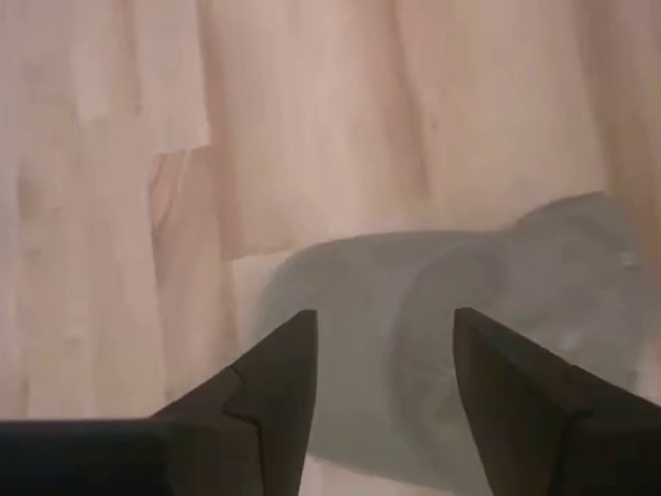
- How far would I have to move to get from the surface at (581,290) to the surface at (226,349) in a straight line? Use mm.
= 207
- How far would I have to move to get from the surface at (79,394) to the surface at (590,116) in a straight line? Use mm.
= 376
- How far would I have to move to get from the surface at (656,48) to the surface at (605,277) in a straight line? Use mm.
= 176
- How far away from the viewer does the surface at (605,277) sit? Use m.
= 0.212
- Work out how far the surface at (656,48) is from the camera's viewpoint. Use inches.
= 11.0
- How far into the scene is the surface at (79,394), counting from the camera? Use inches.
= 11.6
